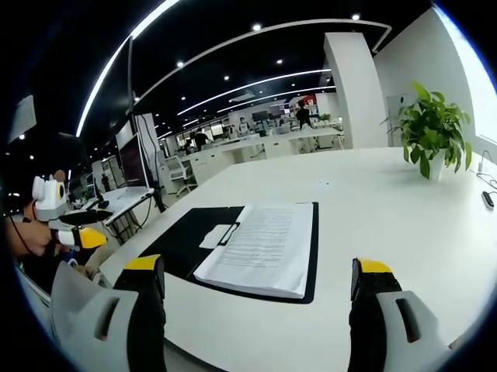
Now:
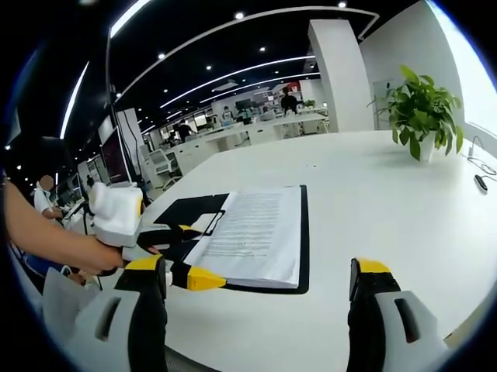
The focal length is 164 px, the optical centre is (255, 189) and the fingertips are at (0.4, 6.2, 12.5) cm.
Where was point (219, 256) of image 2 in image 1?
[232, 265]
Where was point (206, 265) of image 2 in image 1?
[220, 273]
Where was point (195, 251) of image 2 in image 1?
[209, 259]
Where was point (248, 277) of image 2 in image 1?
[259, 286]
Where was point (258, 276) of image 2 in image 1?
[268, 285]
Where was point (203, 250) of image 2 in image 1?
[217, 259]
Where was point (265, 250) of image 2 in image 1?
[277, 262]
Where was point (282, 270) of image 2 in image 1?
[291, 281]
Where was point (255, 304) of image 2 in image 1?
[263, 310]
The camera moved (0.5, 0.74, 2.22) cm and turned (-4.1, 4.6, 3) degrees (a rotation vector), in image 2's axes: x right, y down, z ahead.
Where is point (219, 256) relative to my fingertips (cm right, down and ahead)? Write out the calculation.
In image 1: (232, 265)
Lens distortion: small
Without the rotation = (232, 265) rotated by (4.1, -4.6, -3) degrees = (223, 253)
Shift in x = 223 − 219 = 4 px, too small to triangulate
Depth ≈ 27.7 cm
Right of the camera ≈ -6.6 cm
Down from the camera ≈ 12.4 cm
Offset = (right, down, depth) − fingertips = (-6.6, 12.4, 27.7) − (0.4, 6.2, 12.5) = (-7.0, 6.2, 15.2) cm
Between the fingers? no
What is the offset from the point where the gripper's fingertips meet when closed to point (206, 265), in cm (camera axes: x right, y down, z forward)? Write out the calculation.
In image 1: (220, 273)
Lens distortion: too large to triangulate
Depth ≈ 26.4 cm
Right of the camera ≈ -8.7 cm
Down from the camera ≈ 13.8 cm
Offset = (right, down, depth) − fingertips = (-8.7, 13.8, 26.4) − (0.4, 6.2, 12.5) = (-9.1, 7.6, 13.9) cm
Between the fingers? no
